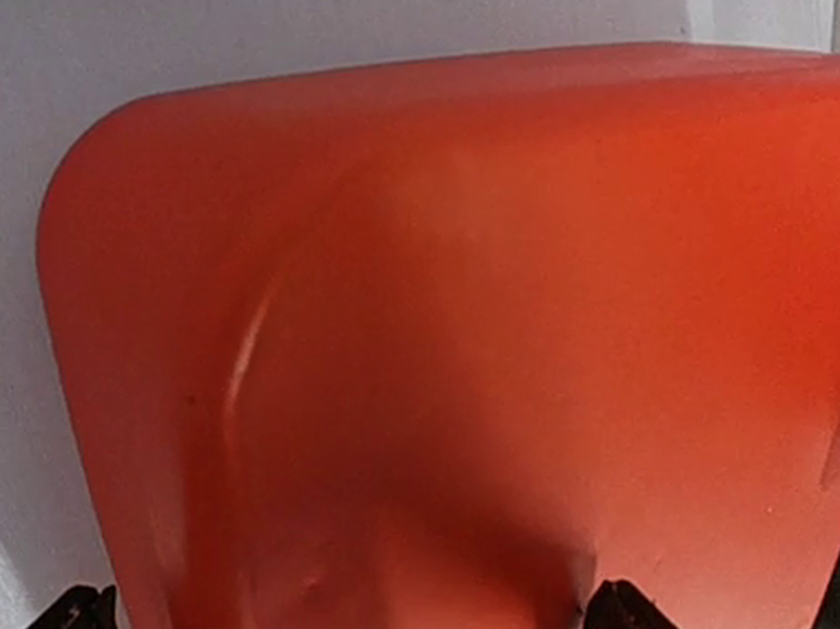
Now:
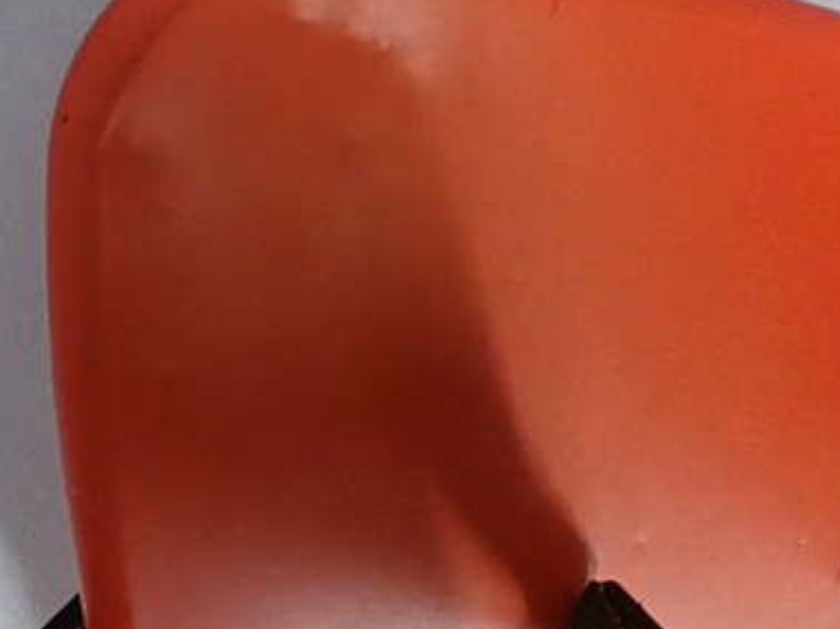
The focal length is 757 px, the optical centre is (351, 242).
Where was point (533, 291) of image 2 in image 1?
[586, 441]
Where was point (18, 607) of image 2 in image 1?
out of view
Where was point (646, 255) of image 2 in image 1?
[656, 399]
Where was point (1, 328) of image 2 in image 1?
out of view
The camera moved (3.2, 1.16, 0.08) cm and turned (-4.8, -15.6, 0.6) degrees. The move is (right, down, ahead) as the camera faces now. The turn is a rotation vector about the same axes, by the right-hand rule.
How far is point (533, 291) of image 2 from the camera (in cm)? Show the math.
In image 1: (586, 441)
Lens distortion: too large to triangulate
Estimated depth ~ 7.5 cm
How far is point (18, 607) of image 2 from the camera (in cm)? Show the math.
In image 1: out of view, so can't triangulate
Estimated depth ~ 12.6 cm
